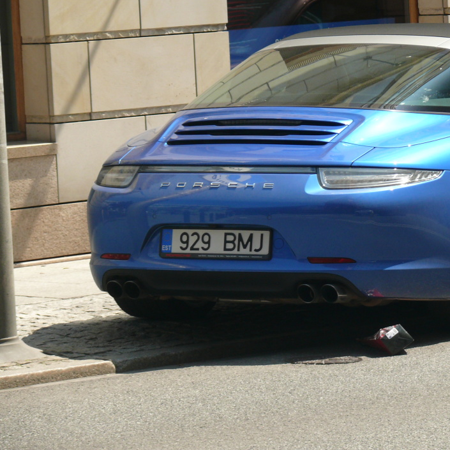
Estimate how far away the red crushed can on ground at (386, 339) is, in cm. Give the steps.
Opposite edges: (359, 340), (413, 340)
Physical size ≈ 25.9 cm
Apparent size = 413 − 359 = 54 px
Focal length ≈ 2530 px
Depth = focal length × physical size ÷ apparent size = 2530 × 25.9 ÷ 54 = 1213.5 cm
